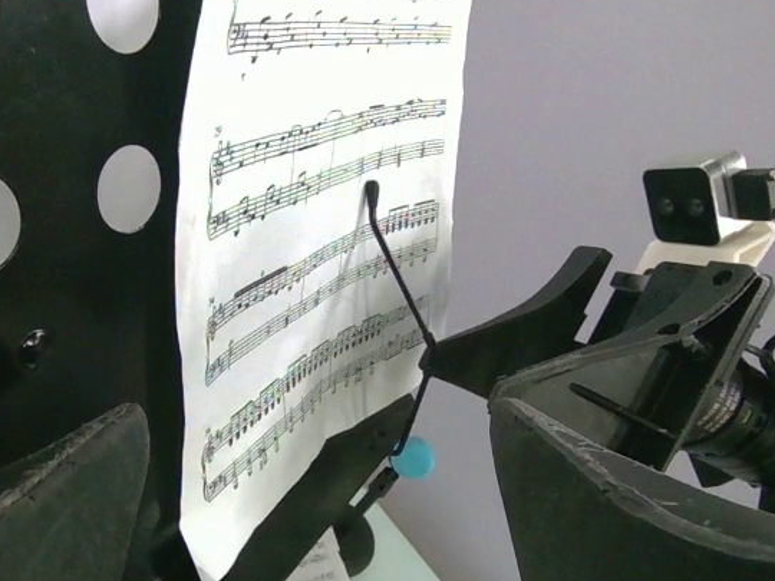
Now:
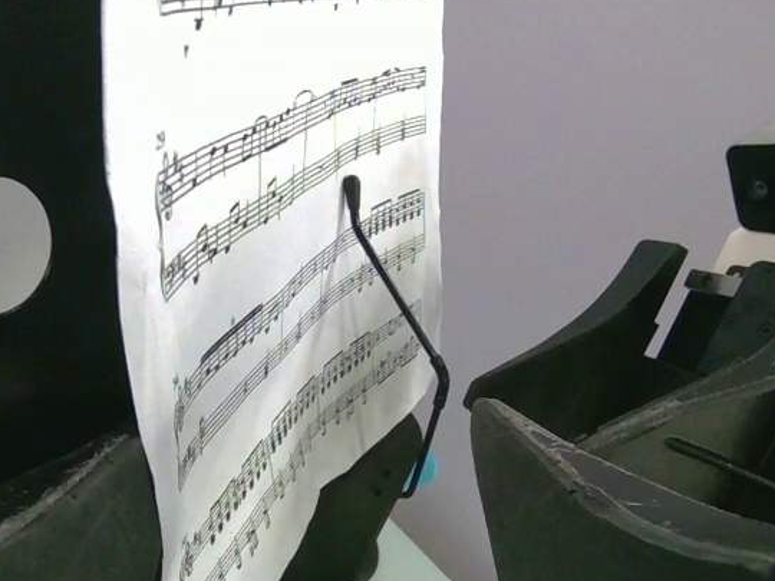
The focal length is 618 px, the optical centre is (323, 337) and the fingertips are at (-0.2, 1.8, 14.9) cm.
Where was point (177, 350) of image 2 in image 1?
[214, 278]
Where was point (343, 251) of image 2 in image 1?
[362, 241]
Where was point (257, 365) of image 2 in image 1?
[280, 314]
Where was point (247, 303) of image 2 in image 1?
[275, 262]
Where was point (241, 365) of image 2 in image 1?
[266, 309]
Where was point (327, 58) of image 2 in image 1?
[358, 86]
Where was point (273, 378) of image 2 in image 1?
[292, 329]
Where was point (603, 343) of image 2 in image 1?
[540, 325]
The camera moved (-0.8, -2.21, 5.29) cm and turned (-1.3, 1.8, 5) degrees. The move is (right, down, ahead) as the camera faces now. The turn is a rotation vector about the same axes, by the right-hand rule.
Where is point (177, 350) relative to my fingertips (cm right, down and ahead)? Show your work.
In image 1: (214, 278)
Lens distortion: small
Without the rotation = (214, 278) rotated by (1.3, -1.8, -5) degrees = (188, 274)
Shift in y = 274 − 350 = -76 px
Pixels from centre = 274 − 337 = -63 px
Depth = (focal length × move down − pixels from centre × move ahead) ÷ shift = (618 × (-2.21) − (-63) × 5.29) ÷ (-76) = (-1365.78 − (-333.27)) ÷ (-76) = -1032.51 ÷ (-76) = 13.6 cm
Right of the camera = (x − centre x) × depth ÷ focal length = (177 − 323) × 13.6 ÷ 618 = -3.2 cm
Down from the camera = (y − centre y) × depth ÷ focal length = (350 − 337) × 13.6 ÷ 618 = 0.3 cm
Offset = (right, down, depth) − fingertips = (-3.2, 0.3, 13.6) − (-0.2, 1.8, 14.9) = (-3.0, -1.5, -1.3) cm
Would closing now pinch that exact spot? no
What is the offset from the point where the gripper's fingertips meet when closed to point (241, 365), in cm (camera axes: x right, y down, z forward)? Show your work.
In image 1: (266, 309)
Lens distortion: small
Without the rotation = (266, 309) rotated by (1.3, -1.8, -5) degrees = (243, 301)
Shift in y = 301 − 365 = -64 px
Pixels from centre = 301 − 337 = -36 px
Depth = (focal length × move down − pixels from centre × move ahead) ÷ shift = (618 × (-2.21) − (-36) × 5.29) ÷ (-64) = (-1365.78 − (-190.44)) ÷ (-64) = -1175.34 ÷ (-64) = 18.4 cm
Right of the camera = (x − centre x) × depth ÷ focal length = (241 − 323) × 18.4 ÷ 618 = -2.4 cm
Down from the camera = (y − centre y) × depth ÷ focal length = (365 − 337) × 18.4 ÷ 618 = 0.8 cm
Offset = (right, down, depth) − fingertips = (-2.4, 0.8, 18.4) − (-0.2, 1.8, 14.9) = (-2.2, -1.0, 3.5) cm
Would closing now pinch that exact spot? no
